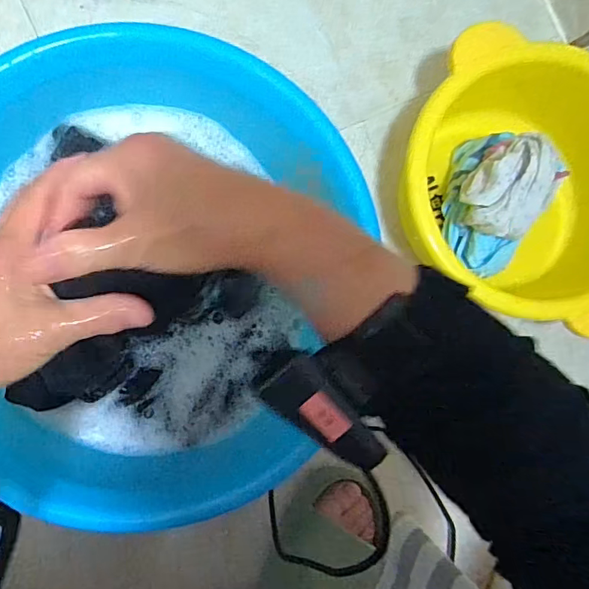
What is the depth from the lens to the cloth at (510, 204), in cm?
50.2
